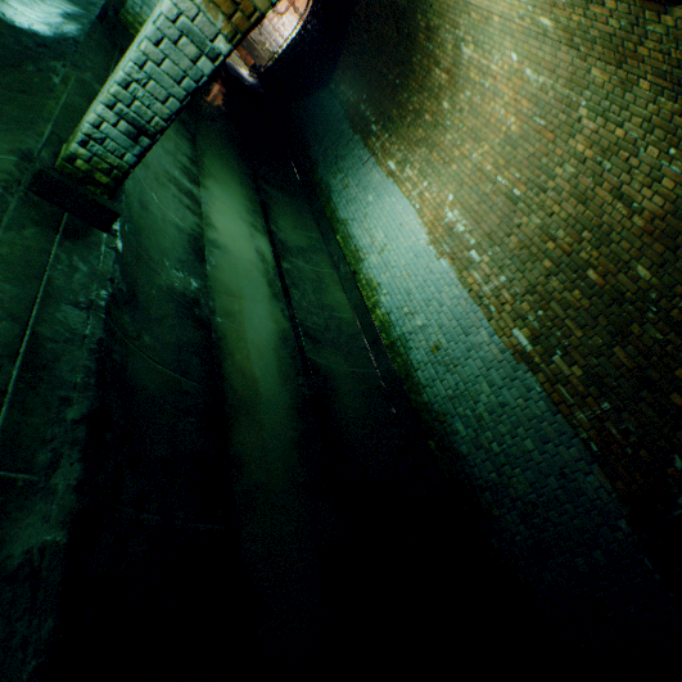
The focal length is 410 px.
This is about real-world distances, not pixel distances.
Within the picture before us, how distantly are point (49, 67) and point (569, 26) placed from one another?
220 inches

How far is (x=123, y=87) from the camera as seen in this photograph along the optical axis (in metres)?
2.78

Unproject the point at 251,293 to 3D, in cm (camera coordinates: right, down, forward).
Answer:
(-130, -69, 589)

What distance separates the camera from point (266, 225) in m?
8.02

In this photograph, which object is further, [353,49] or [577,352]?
[353,49]

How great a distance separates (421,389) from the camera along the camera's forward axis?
6170 mm

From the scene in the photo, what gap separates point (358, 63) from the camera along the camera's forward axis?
10.9m

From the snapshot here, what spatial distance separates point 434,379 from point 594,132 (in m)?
3.62

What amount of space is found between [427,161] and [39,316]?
7.23 metres

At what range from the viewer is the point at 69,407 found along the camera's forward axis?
2316mm

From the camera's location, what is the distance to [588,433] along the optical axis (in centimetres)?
461

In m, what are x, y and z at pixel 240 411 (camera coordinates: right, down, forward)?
(-1.03, 0.72, 4.21)

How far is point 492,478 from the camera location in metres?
5.09

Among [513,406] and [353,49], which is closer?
[513,406]

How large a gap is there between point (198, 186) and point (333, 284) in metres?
2.89

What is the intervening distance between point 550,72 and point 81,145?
5.37 metres

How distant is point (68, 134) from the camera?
384 centimetres

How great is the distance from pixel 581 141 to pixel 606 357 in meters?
2.62

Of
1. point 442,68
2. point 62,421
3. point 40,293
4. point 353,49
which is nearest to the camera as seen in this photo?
point 62,421

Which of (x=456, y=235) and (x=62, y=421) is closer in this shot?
(x=62, y=421)

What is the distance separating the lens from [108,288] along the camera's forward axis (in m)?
3.08

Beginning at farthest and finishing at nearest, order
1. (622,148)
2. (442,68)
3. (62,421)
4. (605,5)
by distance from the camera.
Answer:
(442,68), (622,148), (605,5), (62,421)

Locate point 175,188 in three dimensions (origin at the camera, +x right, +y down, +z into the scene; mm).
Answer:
(-2305, -2130, 5611)
